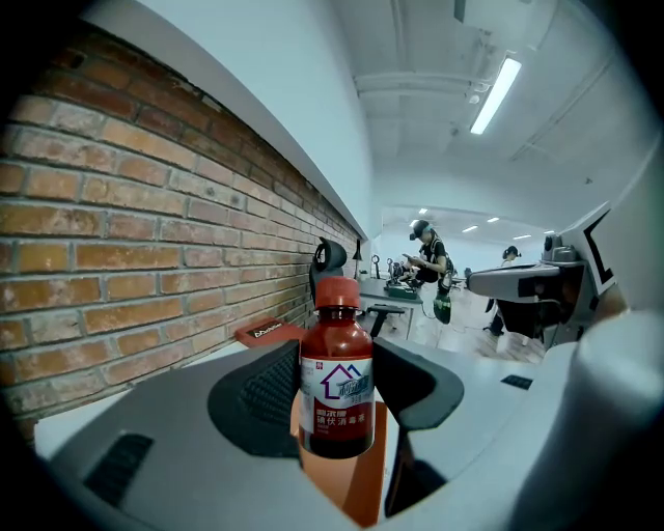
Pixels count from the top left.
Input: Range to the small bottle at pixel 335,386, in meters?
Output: About 0.066 m from the camera.
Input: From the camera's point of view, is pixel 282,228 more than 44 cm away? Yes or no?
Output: yes
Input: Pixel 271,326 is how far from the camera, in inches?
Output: It's roughly 19.8 in from the lens.
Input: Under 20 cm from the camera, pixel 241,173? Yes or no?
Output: no
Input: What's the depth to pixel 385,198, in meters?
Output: Approximately 2.510 m.
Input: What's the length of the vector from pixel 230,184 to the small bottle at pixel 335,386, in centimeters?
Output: They're about 51.8 cm apart.
